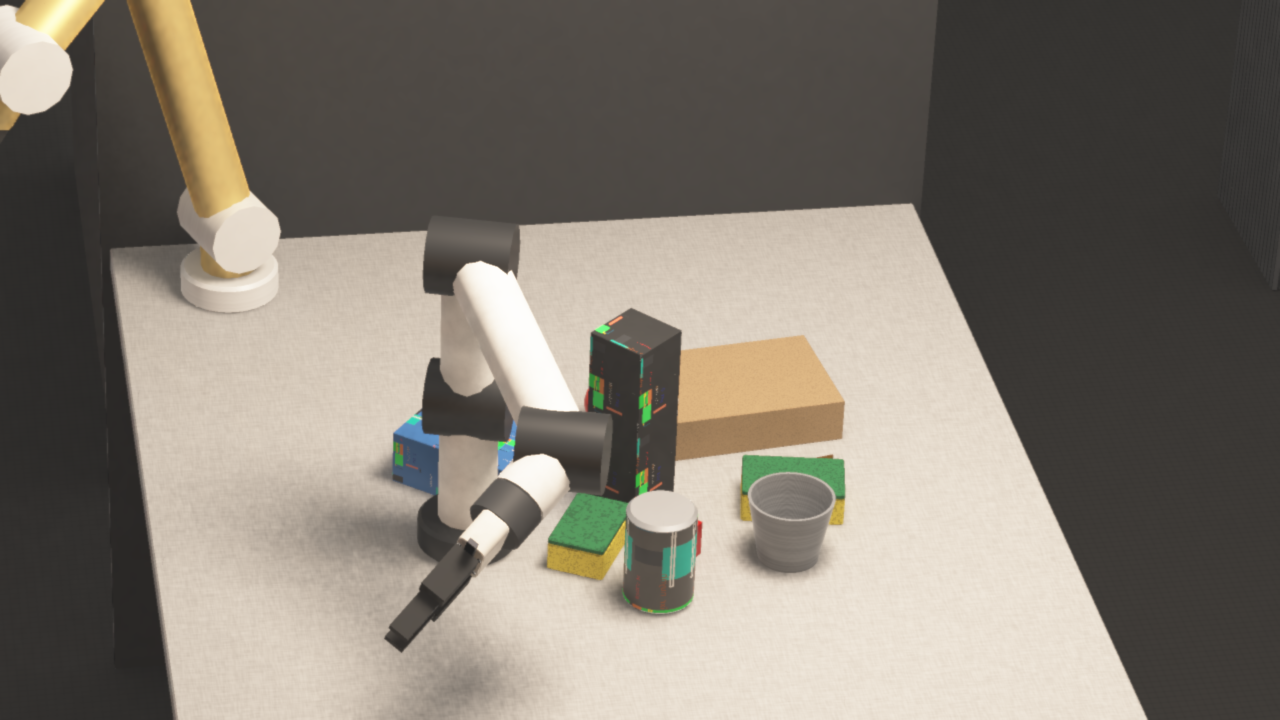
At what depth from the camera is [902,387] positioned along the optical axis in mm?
4839

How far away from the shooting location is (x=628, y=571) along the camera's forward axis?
14.557ft

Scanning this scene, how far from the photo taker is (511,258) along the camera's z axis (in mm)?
4335

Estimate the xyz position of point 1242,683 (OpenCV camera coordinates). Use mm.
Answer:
(756, 406, 5414)

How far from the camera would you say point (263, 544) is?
4529 millimetres

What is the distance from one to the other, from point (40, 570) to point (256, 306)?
761 mm

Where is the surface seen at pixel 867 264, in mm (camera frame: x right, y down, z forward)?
(267, -112, 5067)

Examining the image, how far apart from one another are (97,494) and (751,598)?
145.9 centimetres

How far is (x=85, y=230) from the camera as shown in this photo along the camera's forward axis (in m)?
6.147

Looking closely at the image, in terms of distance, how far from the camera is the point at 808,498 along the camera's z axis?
179.09 inches

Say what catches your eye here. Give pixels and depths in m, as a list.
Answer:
- cup (790,519): 4.472 m

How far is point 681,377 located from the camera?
4.745 metres

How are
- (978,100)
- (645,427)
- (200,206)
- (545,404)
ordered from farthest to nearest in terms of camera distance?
(978,100) > (200,206) > (645,427) > (545,404)

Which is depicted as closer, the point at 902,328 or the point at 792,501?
the point at 792,501

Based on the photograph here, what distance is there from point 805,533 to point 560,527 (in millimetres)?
256

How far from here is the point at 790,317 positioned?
4.959 m

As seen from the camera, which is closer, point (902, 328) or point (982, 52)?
point (902, 328)

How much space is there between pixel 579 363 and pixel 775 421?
272mm
